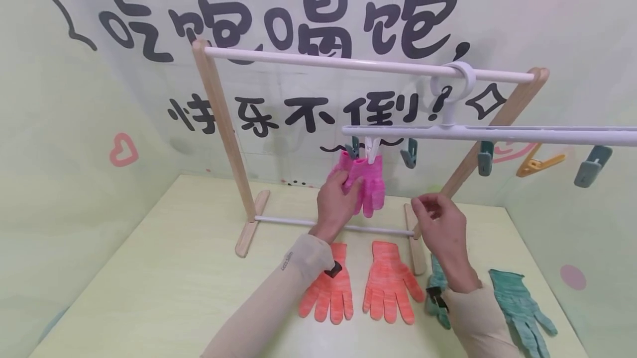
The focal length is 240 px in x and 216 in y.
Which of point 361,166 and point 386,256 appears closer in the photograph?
point 361,166

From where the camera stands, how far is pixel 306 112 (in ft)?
1.73

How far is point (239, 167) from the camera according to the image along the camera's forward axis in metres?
0.48

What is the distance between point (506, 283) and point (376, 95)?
0.54m

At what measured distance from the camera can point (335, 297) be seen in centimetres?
49.7

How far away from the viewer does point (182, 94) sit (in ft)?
1.68

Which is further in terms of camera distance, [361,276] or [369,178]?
[361,276]

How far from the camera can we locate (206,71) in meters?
0.32

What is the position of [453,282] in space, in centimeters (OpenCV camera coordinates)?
(18.9, 17.5, 35.7)

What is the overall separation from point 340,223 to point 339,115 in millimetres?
264

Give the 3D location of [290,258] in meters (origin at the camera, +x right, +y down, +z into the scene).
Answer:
(-0.059, 0.145, 0.385)

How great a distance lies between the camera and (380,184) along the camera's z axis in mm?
481

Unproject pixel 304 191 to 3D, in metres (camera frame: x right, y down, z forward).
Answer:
(-0.070, 0.050, 0.730)

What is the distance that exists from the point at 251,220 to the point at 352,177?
304 mm

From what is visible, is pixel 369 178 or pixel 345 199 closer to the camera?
pixel 345 199

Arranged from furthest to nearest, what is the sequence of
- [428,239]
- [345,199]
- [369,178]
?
[369,178] → [345,199] → [428,239]

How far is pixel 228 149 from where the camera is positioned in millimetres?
424

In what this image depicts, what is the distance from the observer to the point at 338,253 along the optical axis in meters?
0.57

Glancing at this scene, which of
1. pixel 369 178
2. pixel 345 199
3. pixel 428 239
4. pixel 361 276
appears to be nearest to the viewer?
pixel 428 239

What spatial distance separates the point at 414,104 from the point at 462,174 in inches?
7.34

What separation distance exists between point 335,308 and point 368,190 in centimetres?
27.4

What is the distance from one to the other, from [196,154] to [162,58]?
0.30 metres

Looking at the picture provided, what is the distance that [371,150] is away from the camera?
44.5cm
